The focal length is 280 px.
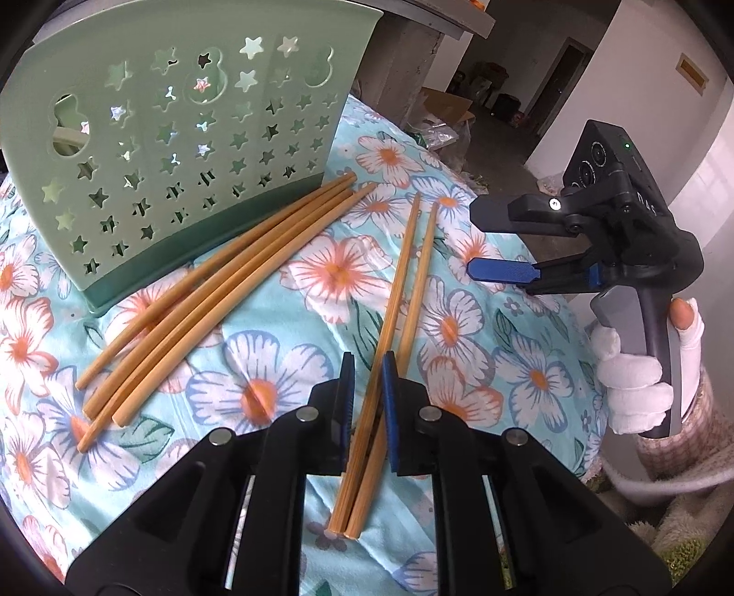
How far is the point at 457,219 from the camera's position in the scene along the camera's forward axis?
22.9cm

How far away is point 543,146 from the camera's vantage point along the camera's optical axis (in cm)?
200.0

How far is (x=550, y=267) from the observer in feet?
0.604

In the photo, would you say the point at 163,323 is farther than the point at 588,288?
No

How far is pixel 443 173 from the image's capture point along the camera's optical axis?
26.9 cm

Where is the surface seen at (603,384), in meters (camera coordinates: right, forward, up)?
(0.215, 0.181, -0.086)

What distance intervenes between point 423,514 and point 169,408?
0.123 m

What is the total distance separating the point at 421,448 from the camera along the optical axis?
7.0 centimetres

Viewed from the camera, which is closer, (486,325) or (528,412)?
(528,412)

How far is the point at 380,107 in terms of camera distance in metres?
0.590

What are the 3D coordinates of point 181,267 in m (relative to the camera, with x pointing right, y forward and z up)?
(-0.102, 0.130, 0.013)

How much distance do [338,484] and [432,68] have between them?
1682 mm

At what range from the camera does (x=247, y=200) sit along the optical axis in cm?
15.2

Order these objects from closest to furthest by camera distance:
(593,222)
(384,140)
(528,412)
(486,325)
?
(593,222) → (528,412) → (486,325) → (384,140)

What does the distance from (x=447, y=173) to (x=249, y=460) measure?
0.299m

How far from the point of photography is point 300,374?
0.123 metres

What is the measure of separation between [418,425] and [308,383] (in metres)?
0.063
